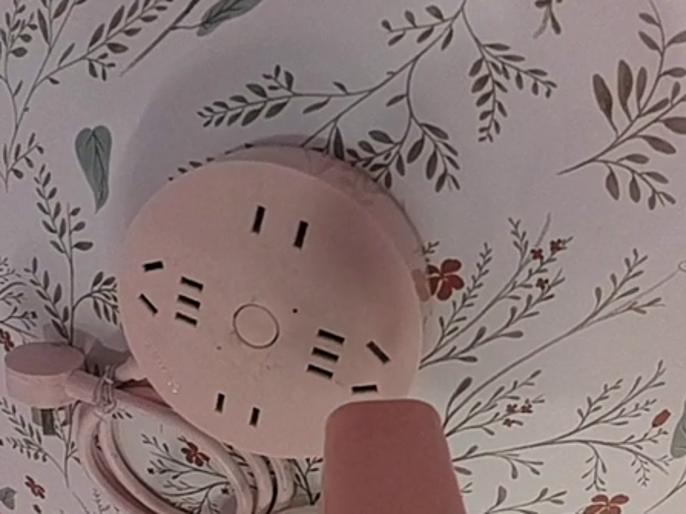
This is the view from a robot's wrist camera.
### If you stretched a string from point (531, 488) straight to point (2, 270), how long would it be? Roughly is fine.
Straight line: 253 millimetres.

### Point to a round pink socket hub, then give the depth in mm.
(266, 321), 154 millimetres

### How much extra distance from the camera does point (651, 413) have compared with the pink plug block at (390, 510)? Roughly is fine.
87 millimetres more distance.

